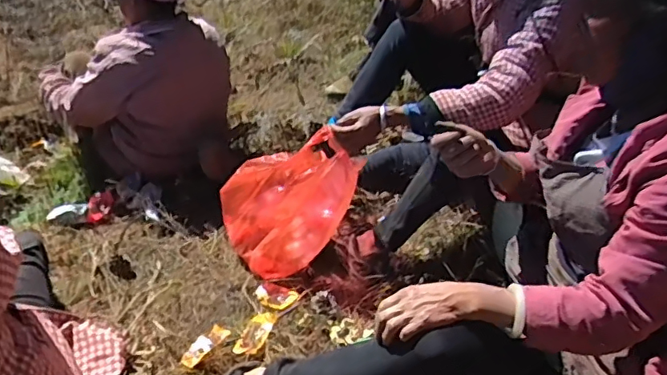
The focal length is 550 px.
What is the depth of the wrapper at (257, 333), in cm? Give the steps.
Edges: (269, 311), (243, 354)
True span ≈ 10.5 cm
Apparent span = √((269 - 243)² + (354 - 311)²) = 50 px
Depth = focal length · true span / apparent span = 550 · 10.5 / 50 = 115.5 cm
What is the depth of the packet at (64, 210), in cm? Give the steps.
Edges: (46, 215), (87, 208)
True span ≈ 11.6 cm
Apparent span = √((87 - 46)² + (215 - 208)²) = 42 px
Depth = focal length · true span / apparent span = 550 · 11.6 / 42 = 151.9 cm
